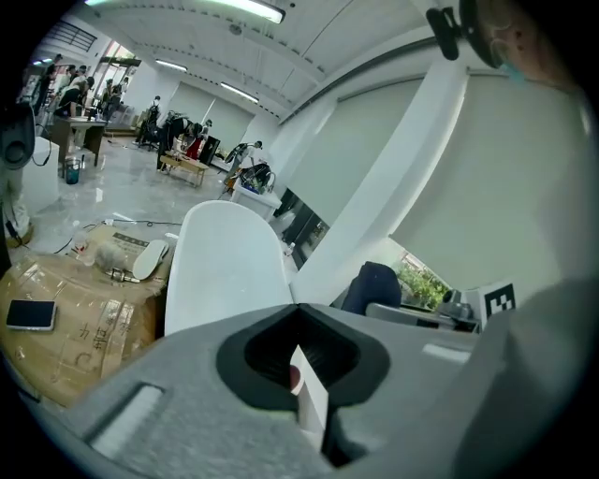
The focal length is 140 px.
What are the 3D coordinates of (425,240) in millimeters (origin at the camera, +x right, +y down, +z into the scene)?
(539, 17, 488)

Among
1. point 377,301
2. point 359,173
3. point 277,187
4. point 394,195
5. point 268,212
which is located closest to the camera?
point 377,301

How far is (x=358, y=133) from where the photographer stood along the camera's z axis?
1.065m

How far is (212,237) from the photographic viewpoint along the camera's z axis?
1.015 meters

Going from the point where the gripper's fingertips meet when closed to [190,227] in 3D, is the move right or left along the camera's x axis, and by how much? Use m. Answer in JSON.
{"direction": "left", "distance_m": 0.678}

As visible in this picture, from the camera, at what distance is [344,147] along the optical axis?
3.854 ft

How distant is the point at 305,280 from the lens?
80.3cm

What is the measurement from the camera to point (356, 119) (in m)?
1.159

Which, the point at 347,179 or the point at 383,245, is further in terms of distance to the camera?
the point at 347,179

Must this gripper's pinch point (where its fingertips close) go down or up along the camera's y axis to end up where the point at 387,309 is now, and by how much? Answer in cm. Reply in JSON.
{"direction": "down", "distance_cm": 2.8}

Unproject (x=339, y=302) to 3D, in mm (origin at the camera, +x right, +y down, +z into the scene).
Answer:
(318, 527, 1050)

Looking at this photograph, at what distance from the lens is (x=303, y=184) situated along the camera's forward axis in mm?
1582

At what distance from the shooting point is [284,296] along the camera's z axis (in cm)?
80.3

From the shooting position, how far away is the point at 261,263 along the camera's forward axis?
1.112m

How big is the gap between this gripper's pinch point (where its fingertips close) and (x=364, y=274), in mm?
104

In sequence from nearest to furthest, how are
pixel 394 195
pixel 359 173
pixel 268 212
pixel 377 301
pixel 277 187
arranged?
pixel 377 301 → pixel 394 195 → pixel 359 173 → pixel 268 212 → pixel 277 187

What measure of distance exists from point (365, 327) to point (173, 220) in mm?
2094

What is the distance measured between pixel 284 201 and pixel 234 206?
46.19 inches

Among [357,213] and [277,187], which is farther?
[277,187]

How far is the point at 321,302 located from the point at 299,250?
85.7 cm

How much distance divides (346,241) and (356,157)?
2.589 ft

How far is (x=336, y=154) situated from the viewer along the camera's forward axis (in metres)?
1.241

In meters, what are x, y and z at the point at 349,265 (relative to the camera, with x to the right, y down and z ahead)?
(0.242, 0.137, 0.654)

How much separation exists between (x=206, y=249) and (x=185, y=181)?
2.421 metres

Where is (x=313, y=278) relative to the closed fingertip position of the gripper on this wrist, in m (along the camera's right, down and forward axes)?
(0.066, 0.174, 0.647)

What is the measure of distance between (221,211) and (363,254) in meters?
1.054

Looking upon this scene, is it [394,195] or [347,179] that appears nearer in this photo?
[394,195]
